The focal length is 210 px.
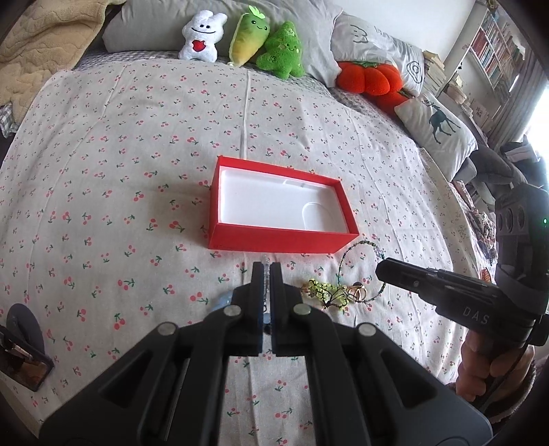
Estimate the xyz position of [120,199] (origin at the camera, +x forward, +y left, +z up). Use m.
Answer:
(0.216, 0.178, 0.021)

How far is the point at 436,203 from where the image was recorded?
48.2 centimetres

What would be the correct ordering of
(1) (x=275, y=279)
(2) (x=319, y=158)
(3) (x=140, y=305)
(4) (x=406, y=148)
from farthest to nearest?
(4) (x=406, y=148), (2) (x=319, y=158), (3) (x=140, y=305), (1) (x=275, y=279)

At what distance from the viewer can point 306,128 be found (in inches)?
16.27

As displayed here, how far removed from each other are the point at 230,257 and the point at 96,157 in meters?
0.256

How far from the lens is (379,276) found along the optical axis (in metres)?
0.153

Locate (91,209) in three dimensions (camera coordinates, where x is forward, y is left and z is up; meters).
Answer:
(0.195, 0.215, 0.009)

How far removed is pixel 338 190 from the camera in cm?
29.5

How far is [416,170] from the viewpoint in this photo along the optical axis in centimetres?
53.3

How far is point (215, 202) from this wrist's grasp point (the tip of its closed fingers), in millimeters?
103

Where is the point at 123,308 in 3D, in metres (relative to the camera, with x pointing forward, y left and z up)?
(0.161, 0.142, -0.092)

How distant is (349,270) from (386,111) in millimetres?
836

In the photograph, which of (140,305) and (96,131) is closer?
(140,305)

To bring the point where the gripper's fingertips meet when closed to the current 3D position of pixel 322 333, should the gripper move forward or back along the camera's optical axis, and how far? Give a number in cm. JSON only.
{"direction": "back", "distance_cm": 6.6}

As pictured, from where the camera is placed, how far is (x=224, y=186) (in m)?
0.239

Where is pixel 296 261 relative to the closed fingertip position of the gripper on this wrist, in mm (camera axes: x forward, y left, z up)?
(127, -39, -21)

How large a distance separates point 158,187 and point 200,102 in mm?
214

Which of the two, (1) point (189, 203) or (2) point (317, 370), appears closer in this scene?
(2) point (317, 370)

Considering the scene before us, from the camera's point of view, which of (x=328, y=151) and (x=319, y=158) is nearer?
(x=319, y=158)

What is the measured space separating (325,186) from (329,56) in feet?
2.220

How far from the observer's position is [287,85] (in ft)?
1.518

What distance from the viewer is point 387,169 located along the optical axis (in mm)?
490

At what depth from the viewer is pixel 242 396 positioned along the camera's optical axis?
0.488 feet

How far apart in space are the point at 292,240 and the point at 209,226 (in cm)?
9.6

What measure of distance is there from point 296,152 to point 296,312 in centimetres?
32.7

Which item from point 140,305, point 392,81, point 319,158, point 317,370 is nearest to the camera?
point 317,370

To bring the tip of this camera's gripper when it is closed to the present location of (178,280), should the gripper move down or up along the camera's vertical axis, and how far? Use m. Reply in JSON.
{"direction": "down", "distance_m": 0.031}
